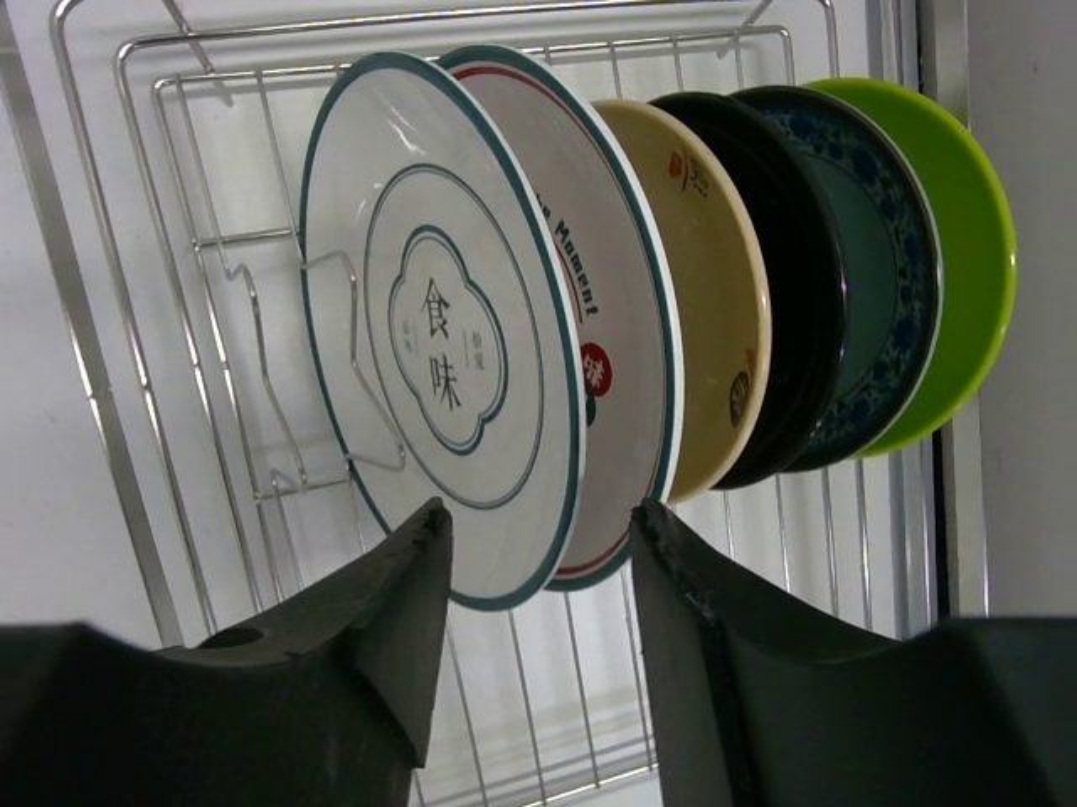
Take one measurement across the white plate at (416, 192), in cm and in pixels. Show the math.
True size ≈ 17.0 cm
Opposite edges: (394, 54), (491, 609)
Size in the image = √((491 − 394)² + (609 − 54)²) = 563 px
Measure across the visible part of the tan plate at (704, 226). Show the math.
True size ≈ 11.6 cm
Opposite edges: (665, 113), (733, 464)
Size in the image = √((733 − 665)² + (464 − 113)²) = 358 px
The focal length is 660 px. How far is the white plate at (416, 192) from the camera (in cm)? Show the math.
Distance from the camera = focal length × true size ÷ size in the image = 660 × 17.0 ÷ 563 = 19.9 cm
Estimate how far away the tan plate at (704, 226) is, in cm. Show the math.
Distance from the camera = focal length × true size ÷ size in the image = 660 × 11.6 ÷ 358 = 21.4 cm
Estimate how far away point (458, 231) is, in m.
0.193
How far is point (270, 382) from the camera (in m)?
0.301
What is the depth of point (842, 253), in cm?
19.9
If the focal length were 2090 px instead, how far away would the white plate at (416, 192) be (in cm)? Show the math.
Distance from the camera = focal length × true size ÷ size in the image = 2090 × 17.0 ÷ 563 = 63.1 cm
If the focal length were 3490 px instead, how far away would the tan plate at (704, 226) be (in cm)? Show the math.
Distance from the camera = focal length × true size ÷ size in the image = 3490 × 11.6 ÷ 358 = 113.1 cm
